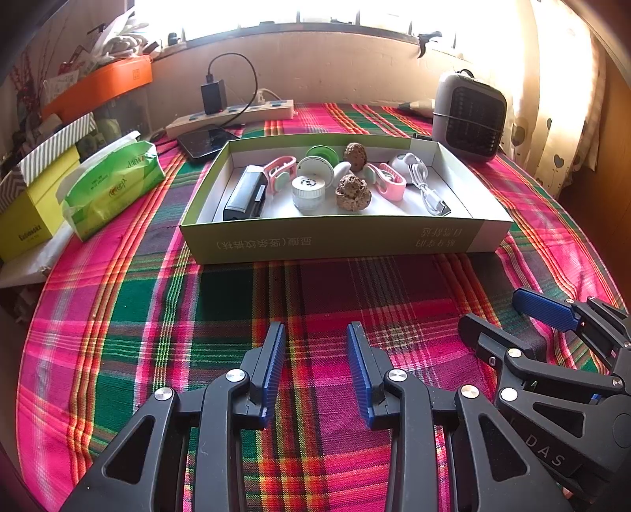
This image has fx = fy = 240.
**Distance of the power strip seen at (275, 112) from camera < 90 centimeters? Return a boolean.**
True

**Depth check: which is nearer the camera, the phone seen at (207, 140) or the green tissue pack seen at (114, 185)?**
The green tissue pack

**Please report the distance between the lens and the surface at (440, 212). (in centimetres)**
18.6 centimeters

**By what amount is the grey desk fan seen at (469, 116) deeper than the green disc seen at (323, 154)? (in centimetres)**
3.5 centimeters

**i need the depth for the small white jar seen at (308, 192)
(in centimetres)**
18.1 centimeters

